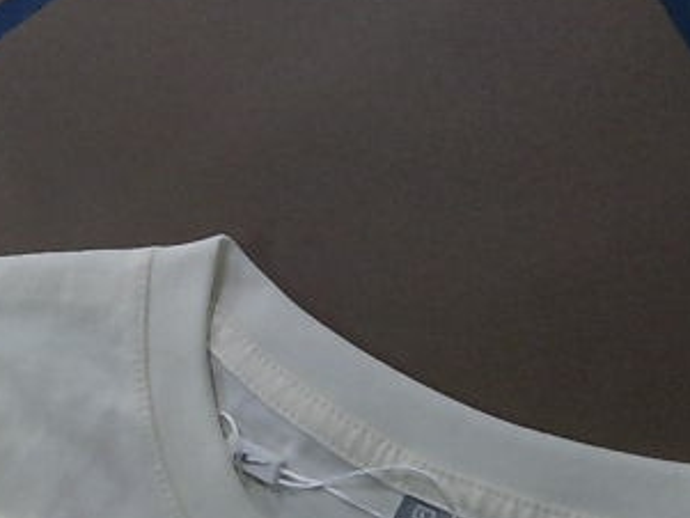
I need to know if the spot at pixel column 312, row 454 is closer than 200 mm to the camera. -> no
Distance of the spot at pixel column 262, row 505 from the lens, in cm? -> 28.9 cm
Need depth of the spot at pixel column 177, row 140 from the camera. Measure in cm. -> 31.6 cm
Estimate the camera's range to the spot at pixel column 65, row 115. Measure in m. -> 0.324 m
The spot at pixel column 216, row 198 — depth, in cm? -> 31.1 cm
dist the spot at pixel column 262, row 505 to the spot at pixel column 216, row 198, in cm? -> 9.0 cm
